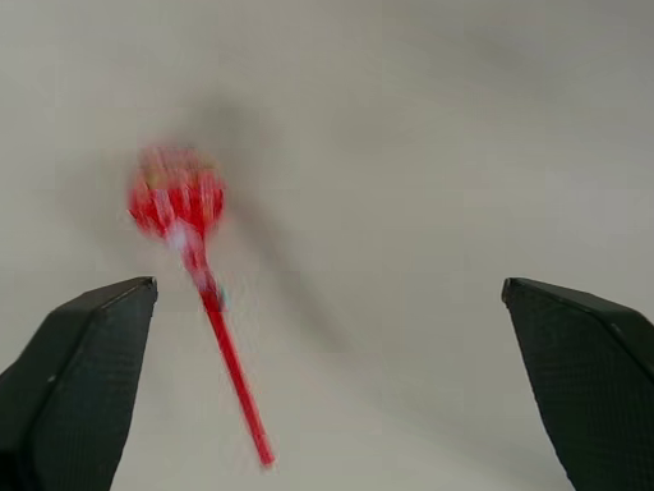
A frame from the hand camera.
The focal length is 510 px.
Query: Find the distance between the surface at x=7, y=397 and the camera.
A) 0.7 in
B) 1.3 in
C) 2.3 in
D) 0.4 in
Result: C
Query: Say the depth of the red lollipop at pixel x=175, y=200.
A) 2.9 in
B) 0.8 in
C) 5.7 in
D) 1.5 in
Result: C
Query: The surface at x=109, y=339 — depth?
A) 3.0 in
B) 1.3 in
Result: A
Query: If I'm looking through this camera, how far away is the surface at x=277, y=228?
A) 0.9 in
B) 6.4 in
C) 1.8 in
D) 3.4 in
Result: B
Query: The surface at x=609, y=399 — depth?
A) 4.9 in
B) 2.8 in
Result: B
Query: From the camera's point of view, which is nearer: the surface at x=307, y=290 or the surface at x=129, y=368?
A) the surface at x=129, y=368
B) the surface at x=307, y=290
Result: A
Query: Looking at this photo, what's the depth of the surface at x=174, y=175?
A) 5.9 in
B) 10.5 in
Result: A
